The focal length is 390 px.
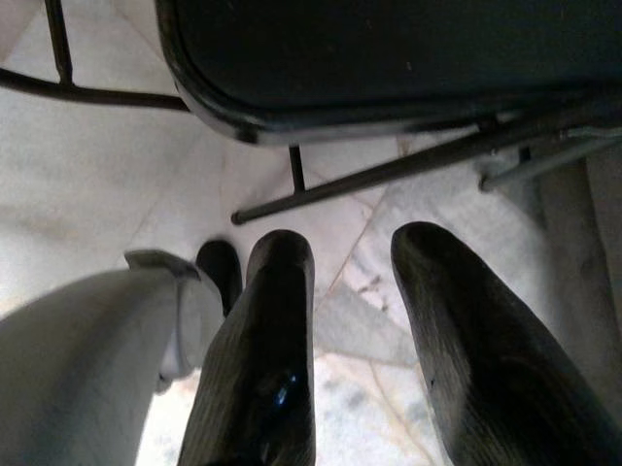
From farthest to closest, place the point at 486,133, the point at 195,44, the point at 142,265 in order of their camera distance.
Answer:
the point at 142,265, the point at 486,133, the point at 195,44

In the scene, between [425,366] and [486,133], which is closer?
[425,366]

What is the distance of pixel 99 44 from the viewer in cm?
60.2

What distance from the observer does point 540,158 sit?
45.4 cm

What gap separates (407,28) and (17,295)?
67.3cm

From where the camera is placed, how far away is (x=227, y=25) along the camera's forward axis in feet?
0.728

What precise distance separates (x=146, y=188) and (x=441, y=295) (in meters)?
0.630

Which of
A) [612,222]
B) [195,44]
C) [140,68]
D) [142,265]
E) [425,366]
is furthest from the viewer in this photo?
[140,68]

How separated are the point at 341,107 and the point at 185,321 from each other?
204 mm

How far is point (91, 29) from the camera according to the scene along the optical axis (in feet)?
1.982

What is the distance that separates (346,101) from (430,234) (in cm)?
15.1

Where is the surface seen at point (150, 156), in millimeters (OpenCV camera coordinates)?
(-256, -116, 629)

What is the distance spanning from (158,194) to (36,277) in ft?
0.743

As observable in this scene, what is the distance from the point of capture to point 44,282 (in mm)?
612

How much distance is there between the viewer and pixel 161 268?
29.2cm

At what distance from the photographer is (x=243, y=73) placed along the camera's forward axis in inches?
8.66

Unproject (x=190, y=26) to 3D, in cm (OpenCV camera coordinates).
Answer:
(-6.7, -11.5, 22.1)

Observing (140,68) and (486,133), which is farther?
(140,68)

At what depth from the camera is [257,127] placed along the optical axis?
21.7cm

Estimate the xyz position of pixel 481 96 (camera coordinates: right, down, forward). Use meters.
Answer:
(0.103, -0.080, 0.234)

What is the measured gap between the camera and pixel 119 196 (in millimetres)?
624

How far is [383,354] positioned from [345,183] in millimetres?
367
